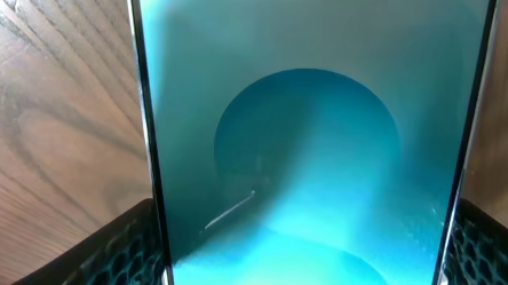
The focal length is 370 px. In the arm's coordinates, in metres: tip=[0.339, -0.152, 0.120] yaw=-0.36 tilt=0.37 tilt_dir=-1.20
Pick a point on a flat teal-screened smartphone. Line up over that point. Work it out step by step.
Flat teal-screened smartphone: pixel (308, 136)
Spot straight below the gripper: (295, 222)
Gap right in the image ≈ 0.004 m
Gap up in the image ≈ 0.026 m
Image right, in the arm's axes = (cos(yaw), sin(yaw)) = (cos(-0.36), sin(-0.36)) = (0.936, -0.352)
Image up, in the arm's axes = (-sin(yaw), cos(yaw)) = (0.352, 0.936)
Move = gap right × image right + gap up × image up = 0.004 × (0.936, -0.352) + 0.026 × (0.352, 0.936) = (0.013, 0.023) m
Target = tip + move = (0.339, -0.152) + (0.013, 0.023) = (0.352, -0.129) m
Length of the move = √(0.013² + 0.023²) = 0.026 m
Lined up before moving (within 0.02 m)? 0.026 ≥ 0.02, so no
